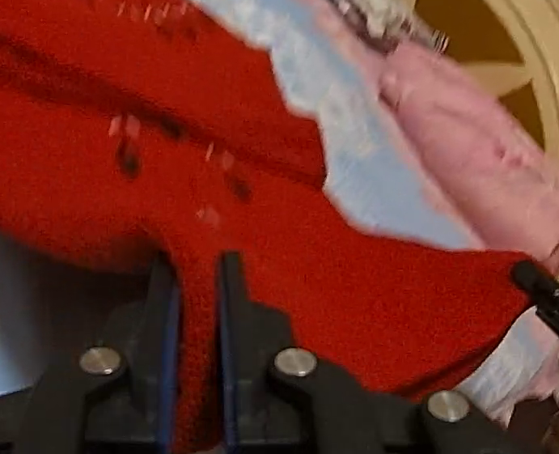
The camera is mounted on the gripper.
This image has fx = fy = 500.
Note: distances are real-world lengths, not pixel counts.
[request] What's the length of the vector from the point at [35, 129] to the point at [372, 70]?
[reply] About 95.2 cm, straight-line.
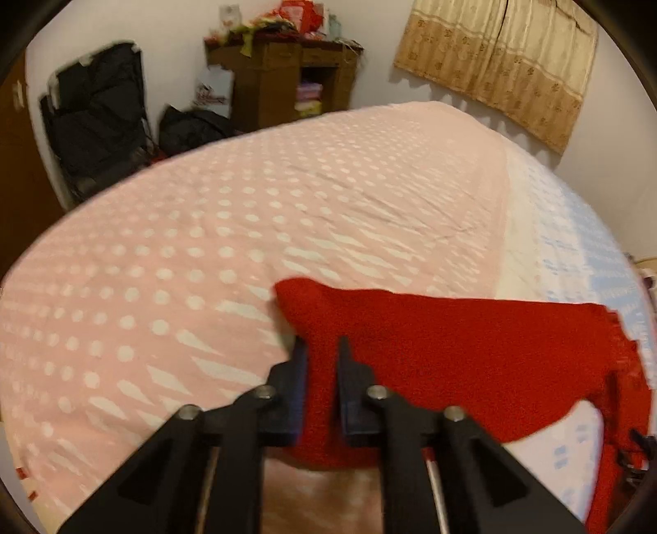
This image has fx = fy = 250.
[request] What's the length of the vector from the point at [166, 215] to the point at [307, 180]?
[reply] About 12.8 cm, straight-line.
